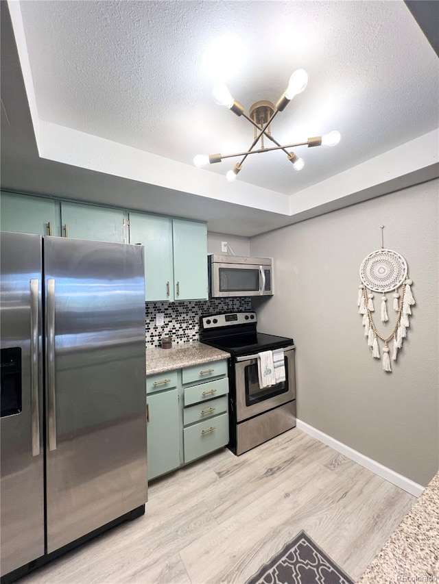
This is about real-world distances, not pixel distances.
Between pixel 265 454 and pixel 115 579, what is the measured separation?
1318 mm

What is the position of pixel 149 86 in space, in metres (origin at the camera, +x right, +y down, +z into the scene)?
(-0.33, -0.97, 1.11)

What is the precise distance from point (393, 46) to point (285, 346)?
2.21 metres

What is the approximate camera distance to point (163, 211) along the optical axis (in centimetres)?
207

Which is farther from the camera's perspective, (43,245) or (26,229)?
(26,229)

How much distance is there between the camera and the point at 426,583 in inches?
17.8

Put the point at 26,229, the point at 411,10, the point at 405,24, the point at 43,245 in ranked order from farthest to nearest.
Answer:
the point at 26,229 → the point at 43,245 → the point at 405,24 → the point at 411,10

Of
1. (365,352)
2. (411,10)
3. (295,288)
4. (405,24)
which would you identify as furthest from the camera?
(295,288)

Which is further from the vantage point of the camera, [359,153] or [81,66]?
[359,153]

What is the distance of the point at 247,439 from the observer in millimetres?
2164

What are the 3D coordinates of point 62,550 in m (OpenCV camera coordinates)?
(-0.87, 1.44, 1.30)

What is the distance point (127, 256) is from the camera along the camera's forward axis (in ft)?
4.86

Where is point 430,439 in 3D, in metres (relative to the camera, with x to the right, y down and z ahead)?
(1.47, 1.03, 1.63)

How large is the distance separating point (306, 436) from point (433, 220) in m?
2.19

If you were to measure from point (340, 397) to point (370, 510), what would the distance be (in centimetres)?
77

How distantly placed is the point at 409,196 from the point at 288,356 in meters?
1.73

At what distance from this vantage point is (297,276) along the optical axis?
8.37 feet

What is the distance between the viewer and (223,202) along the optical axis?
76.1 inches

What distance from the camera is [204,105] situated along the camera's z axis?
1.20 metres

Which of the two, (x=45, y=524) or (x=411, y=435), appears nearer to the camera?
(x=45, y=524)

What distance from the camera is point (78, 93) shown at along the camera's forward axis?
1123 millimetres

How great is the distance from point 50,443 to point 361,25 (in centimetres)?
232

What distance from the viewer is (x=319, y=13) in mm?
841
